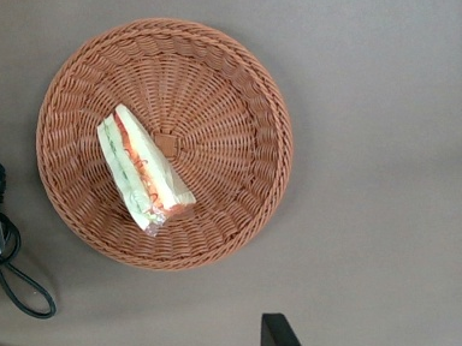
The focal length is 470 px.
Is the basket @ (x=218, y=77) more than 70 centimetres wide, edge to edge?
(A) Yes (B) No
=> (B)
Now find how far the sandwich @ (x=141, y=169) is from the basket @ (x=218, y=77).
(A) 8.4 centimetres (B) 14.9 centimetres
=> (B)
